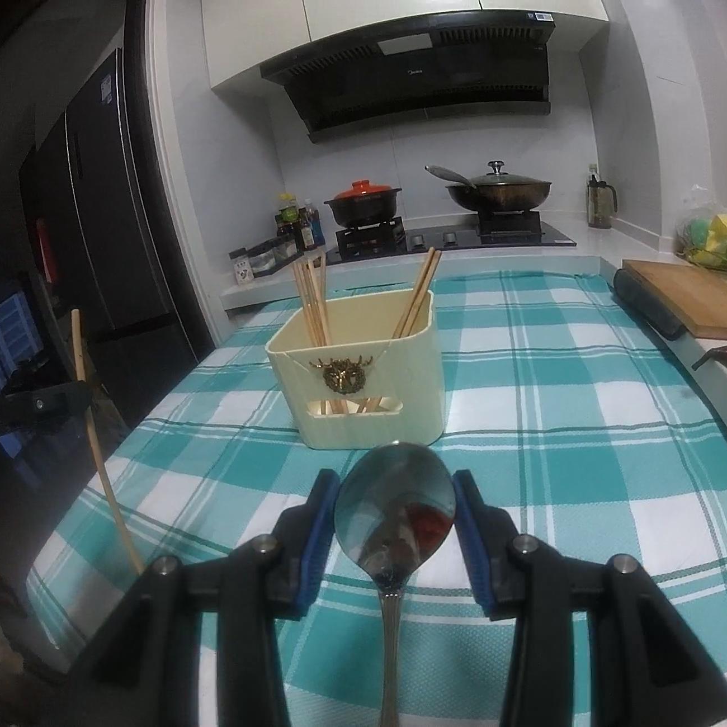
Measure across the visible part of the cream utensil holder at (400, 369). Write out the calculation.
Physical size ≈ 15.7 cm
Edge pixels: (279, 383), (441, 363)
Size in the image = √((441 − 279)² + (383 − 363)²) = 163 px
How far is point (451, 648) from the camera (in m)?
0.18
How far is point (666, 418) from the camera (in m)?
0.30
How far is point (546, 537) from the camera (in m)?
0.23
